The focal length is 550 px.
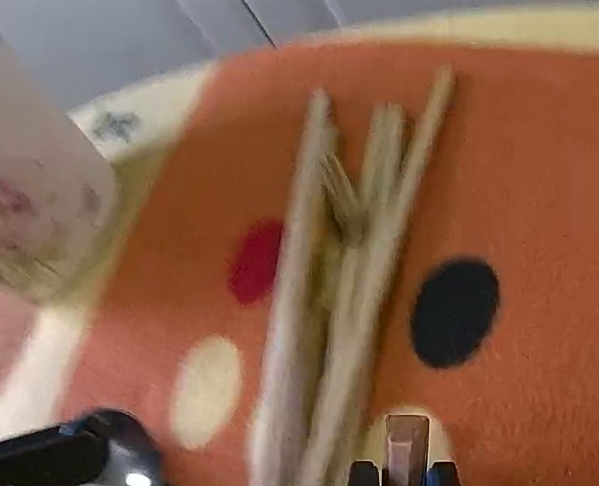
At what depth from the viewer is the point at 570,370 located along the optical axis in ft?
0.440

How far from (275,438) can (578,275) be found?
0.107 m

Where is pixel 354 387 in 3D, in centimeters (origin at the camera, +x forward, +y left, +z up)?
(15.7, -1.6, -4.2)

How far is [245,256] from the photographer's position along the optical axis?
21.6cm

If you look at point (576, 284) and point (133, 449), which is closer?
point (576, 284)

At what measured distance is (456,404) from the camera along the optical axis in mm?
145

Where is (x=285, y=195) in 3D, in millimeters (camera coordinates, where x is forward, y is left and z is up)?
(223, 6, 19)

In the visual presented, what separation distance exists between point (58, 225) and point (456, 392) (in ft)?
0.663

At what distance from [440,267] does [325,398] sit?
0.182 feet

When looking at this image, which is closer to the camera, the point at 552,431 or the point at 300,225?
the point at 552,431

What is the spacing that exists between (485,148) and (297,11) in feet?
1.438

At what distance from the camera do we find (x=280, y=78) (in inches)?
10.61

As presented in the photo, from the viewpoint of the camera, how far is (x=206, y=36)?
624 mm

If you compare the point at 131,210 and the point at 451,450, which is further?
the point at 131,210

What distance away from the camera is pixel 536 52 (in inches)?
7.90

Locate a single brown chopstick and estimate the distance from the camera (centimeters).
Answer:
[404, 449], 11.3 centimeters

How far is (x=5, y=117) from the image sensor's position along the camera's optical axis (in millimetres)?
216

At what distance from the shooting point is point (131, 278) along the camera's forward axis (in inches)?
9.74
